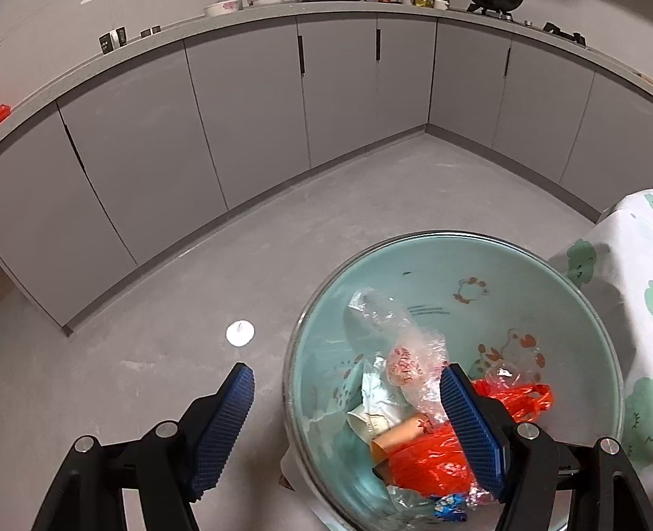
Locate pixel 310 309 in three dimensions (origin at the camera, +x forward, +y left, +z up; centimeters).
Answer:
(18.2, 1.0, -2.6)

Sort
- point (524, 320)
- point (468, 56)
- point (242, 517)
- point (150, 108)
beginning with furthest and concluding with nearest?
point (468, 56) → point (150, 108) → point (242, 517) → point (524, 320)

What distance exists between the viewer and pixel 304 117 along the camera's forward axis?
1.103m

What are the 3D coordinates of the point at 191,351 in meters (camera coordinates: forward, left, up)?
(0.839, 0.404, -0.247)

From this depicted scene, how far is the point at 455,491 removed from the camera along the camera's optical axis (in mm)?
146

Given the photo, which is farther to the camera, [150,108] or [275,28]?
[275,28]

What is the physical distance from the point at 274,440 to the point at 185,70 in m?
1.027

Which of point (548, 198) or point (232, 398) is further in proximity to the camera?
point (548, 198)

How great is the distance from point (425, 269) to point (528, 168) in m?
1.484

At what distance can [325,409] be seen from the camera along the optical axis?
220 millimetres

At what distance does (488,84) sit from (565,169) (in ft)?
1.812

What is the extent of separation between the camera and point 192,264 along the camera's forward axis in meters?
1.068

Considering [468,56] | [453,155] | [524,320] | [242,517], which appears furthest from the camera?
[453,155]

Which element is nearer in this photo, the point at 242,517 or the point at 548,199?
the point at 242,517

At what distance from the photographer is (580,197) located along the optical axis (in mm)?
1106

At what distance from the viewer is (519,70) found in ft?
3.337

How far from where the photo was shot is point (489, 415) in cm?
7.3

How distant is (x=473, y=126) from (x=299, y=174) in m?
0.958

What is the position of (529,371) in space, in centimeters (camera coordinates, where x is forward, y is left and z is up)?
(22.7, -18.4, -9.4)

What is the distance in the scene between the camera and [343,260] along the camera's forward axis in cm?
104.1

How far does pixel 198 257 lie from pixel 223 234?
137mm

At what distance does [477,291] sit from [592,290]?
11.1cm

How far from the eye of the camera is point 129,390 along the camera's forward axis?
0.752m
